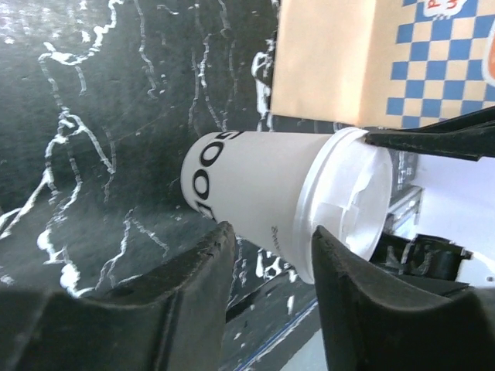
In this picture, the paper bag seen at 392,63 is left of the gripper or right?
Right.
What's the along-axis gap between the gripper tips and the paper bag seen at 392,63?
12.9 centimetres.
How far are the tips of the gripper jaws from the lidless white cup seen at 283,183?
2.5 centimetres.
